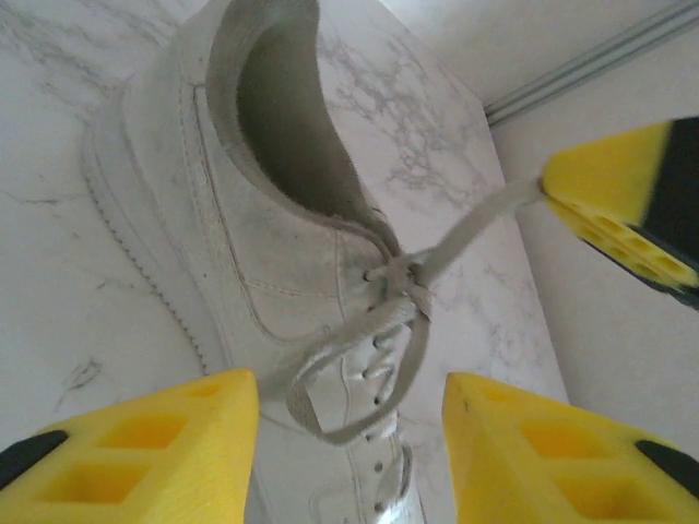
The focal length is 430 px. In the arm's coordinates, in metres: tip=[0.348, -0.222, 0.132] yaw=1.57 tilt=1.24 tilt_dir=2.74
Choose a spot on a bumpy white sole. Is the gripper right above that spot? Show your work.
Bumpy white sole: at (132, 223)
Spot straight below the gripper: (117, 439)
Offset right in the picture: about -0.023 m, ignoring height (the point only appears right of the landing spot because of the viewpoint)
Offset up in the picture: about 0.082 m
Picture right, in the arm's axes = (cos(yaw), sin(yaw)) = (cos(1.57), sin(1.57)) = (0.001, 1.000)
Picture up, in the arm's axes = (-sin(yaw), cos(yaw)) = (-1.000, 0.001)
Move = offset right * picture right + offset up * picture up = -0.023 * (0.001, 1.000) + 0.082 * (-1.000, 0.001) = (-0.082, -0.023) m
New position = tip + move = (0.348, -0.222) + (-0.082, -0.023) = (0.266, -0.245) m
Distance to move = sqrt((-0.082)^2 + (-0.023)^2) = 0.085 m
Lined up (within 0.02 m)? 0.085 >= 0.02, so no
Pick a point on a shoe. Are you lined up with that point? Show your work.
Shoe: at (224, 180)
Spot straight below the gripper: (117, 439)
Offset right in the picture: about -0.020 m, ignoring height (the point only appears right of the landing spot because of the viewpoint)
Offset up in the picture: about 0.071 m
Picture right, in the arm's axes = (cos(yaw), sin(yaw)) = (cos(1.57), sin(1.57)) = (0.001, 1.000)
Picture up, in the arm's axes = (-sin(yaw), cos(yaw)) = (-1.000, 0.001)
Move = offset right * picture right + offset up * picture up = -0.020 * (0.001, 1.000) + 0.071 * (-1.000, 0.001) = (-0.071, -0.020) m
New position = tip + move = (0.348, -0.222) + (-0.071, -0.020) = (0.277, -0.242) m
Distance to move = sqrt((-0.071)^2 + (-0.020)^2) = 0.074 m
Lined up (within 0.02 m)? 0.074 >= 0.02, so no
